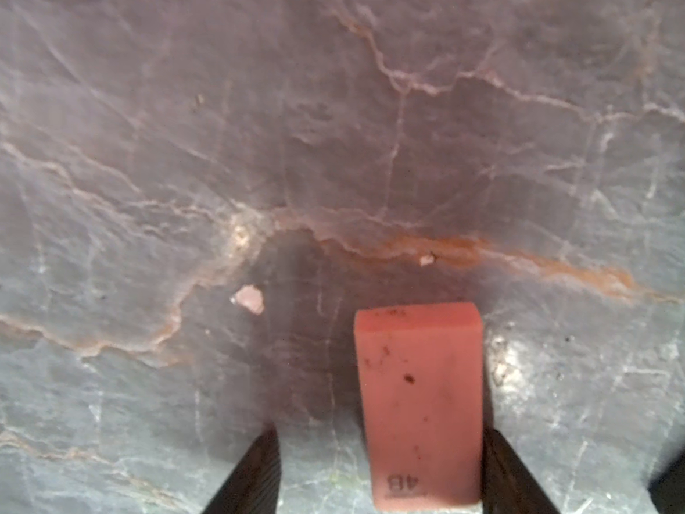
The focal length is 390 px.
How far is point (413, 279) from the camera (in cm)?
8.2
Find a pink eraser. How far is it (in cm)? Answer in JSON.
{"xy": [419, 344], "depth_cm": 7.5}
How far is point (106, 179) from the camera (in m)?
0.076
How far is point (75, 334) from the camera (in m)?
0.087
